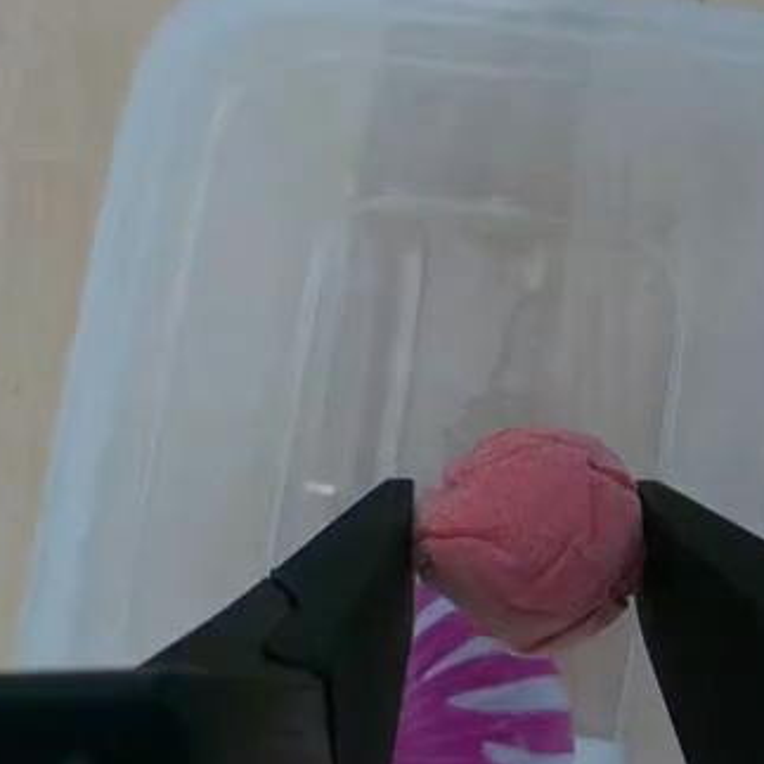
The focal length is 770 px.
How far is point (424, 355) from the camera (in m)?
0.169
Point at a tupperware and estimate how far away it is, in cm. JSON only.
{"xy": [478, 289], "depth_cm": 16.9}
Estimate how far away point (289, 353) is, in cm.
17.1
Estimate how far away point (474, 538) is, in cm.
9.0
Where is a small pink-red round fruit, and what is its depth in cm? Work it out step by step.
Location: (526, 535)
Endpoints: (461, 458), (617, 613)
Size in the image = sqrt((617 - 461)^2 + (613 - 458)^2) = 220 px
Real size ≈ 2.7 cm
Depth = focal length * real size / size in the image = 770 * 2.7 / 220 = 9.4 cm
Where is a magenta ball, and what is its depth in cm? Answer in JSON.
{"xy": [490, 724], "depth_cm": 11.5}
